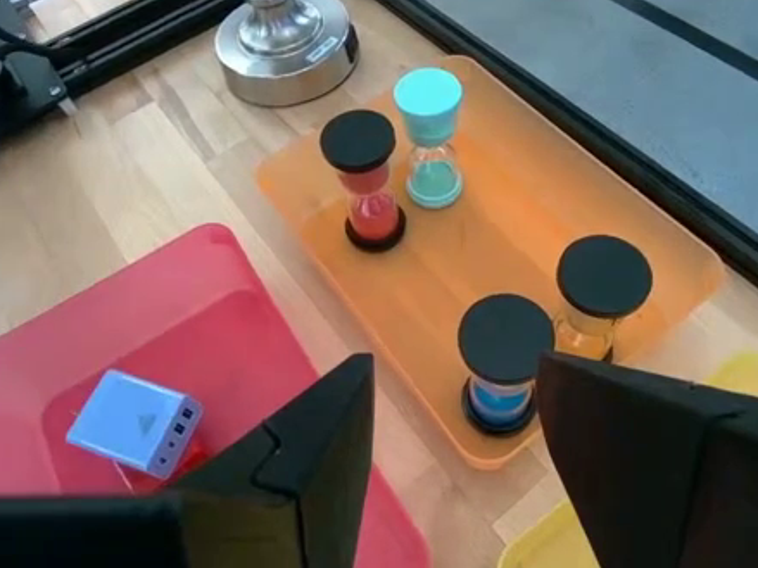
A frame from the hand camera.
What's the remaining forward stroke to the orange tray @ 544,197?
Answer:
33.4 cm
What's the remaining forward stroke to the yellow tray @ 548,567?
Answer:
13.8 cm
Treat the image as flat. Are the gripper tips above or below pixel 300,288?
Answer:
below
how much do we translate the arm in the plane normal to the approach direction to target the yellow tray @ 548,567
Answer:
right: 6.5 cm; down: 19.9 cm
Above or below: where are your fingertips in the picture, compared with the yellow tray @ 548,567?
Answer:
above
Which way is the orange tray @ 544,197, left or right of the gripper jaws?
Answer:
right
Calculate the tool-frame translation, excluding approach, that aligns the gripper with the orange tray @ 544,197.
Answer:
right: 9.2 cm; down: 3.4 cm
